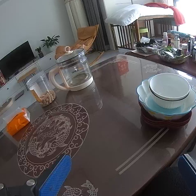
Q: how far between the scalloped blue bowl at pixel <165, 110> and pixel <59, 19>
In cm, please.
A: ~311.3 cm.
Q: How far is it from pixel <134, 141> over to pixel <194, 46> (cm)?
A: ~83.0 cm.
Q: How far does pixel <134, 141> lie from the point of view of this shot (cm)?
A: ~32.7 cm.
Q: Pick the nearer of pixel <169, 29> and pixel <152, 101>.
A: Pixel <152, 101>.
Q: At what distance from the camera does the scalloped blue bowl at pixel <165, 110> appear (cm)?
A: ~27.8 cm.
Q: Determine whether pixel <86, 95> is positioned at a distance of less than 30 cm from the camera. Answer yes or no.
A: No.
Q: Estimate how far from the lens pixel <194, 46> is. In cm, please.
A: ~66.3 cm.
